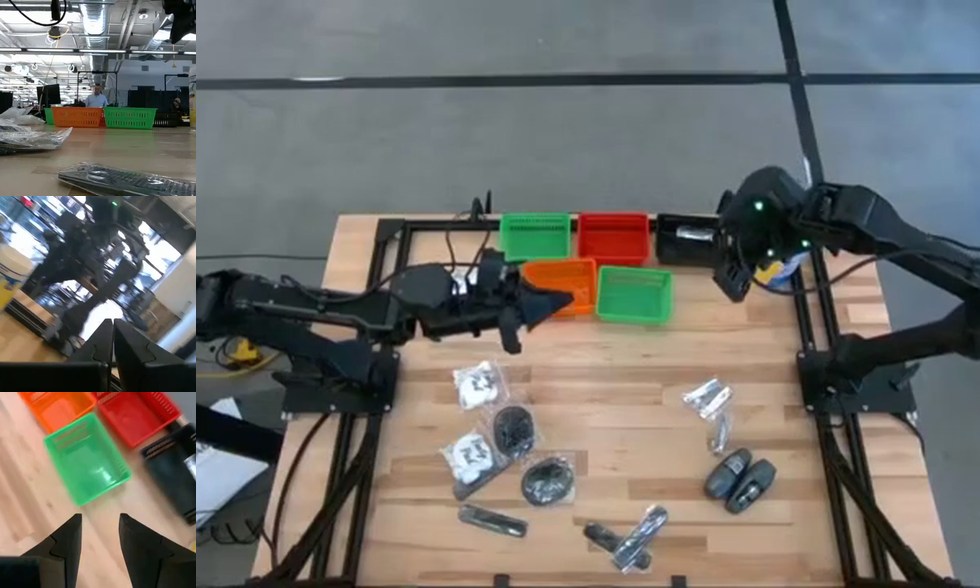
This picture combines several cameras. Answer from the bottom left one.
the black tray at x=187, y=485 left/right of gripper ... right
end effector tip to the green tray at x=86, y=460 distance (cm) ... 28.8
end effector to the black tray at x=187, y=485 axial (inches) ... 9.3
